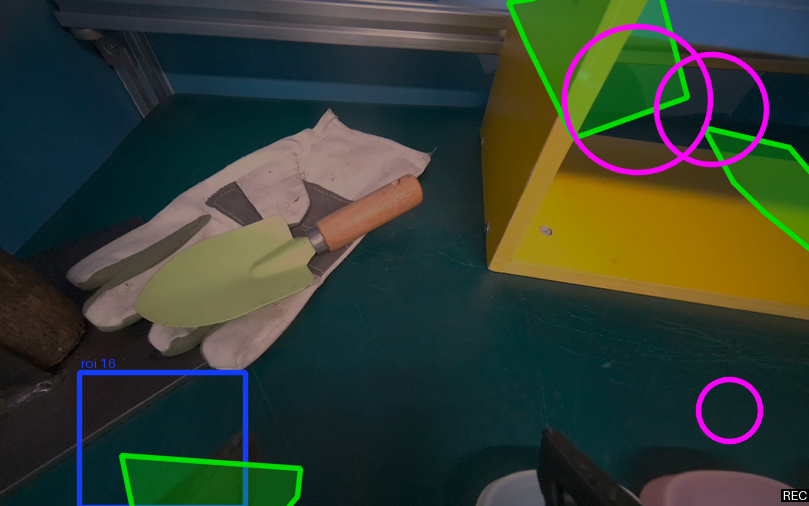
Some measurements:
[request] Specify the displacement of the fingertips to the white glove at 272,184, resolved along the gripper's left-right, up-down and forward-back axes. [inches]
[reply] left: 4.1 inches, up: 1.8 inches, forward: 6.9 inches
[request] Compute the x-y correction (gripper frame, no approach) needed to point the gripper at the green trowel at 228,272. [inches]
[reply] left: 4.4 inches, up: 0.3 inches
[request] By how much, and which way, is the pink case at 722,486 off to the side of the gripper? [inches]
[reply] right: 6.0 inches
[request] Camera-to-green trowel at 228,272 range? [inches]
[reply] 7.2 inches
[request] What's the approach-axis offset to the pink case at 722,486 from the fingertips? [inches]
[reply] 0.5 inches
